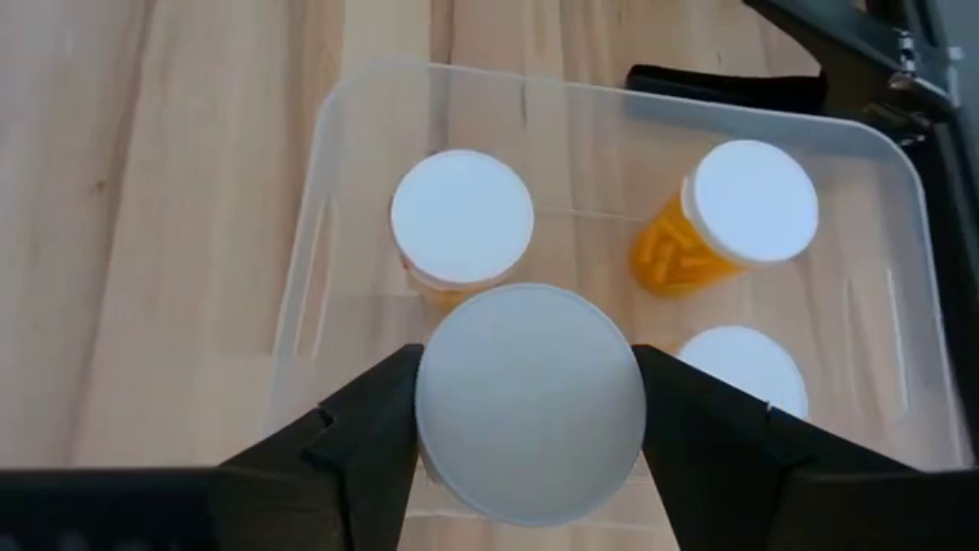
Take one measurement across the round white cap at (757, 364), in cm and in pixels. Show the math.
Actual size ~ 3.6 cm
Edge pixels: (699, 335), (803, 387)
Apparent size = sqrt((803 - 699)**2 + (387 - 335)**2) = 116 px
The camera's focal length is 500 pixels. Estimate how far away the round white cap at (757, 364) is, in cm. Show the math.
Depth = focal length * actual size / apparent size = 500 * 3.6 / 116 = 15.5 cm
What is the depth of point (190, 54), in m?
0.244
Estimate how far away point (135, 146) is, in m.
0.230
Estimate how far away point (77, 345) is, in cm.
20.6
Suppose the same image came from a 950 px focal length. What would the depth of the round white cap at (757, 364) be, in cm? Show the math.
Depth = focal length * actual size / apparent size = 950 * 3.6 / 116 = 29.5 cm
